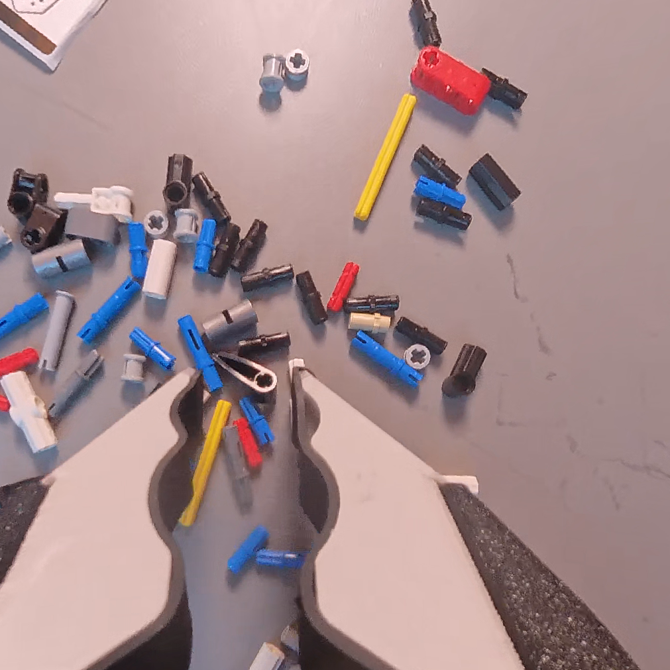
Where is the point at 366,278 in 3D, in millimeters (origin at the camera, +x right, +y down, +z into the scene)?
(8, -15, 175)

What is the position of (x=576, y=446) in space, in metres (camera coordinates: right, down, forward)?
(0.074, 0.037, 0.175)

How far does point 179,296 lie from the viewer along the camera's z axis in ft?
0.540

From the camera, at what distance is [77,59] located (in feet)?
0.570

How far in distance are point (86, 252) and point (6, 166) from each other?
0.036 metres

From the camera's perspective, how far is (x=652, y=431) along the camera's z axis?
0.179 metres

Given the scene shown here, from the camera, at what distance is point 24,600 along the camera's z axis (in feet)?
0.206

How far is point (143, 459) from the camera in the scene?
0.309ft

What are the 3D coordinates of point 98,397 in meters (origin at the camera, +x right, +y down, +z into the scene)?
(-0.073, 0.020, 0.155)

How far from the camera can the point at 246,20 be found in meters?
0.184

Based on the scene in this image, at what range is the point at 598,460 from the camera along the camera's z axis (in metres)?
0.175

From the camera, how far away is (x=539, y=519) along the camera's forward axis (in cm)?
16.9

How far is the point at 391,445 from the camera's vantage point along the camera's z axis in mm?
107
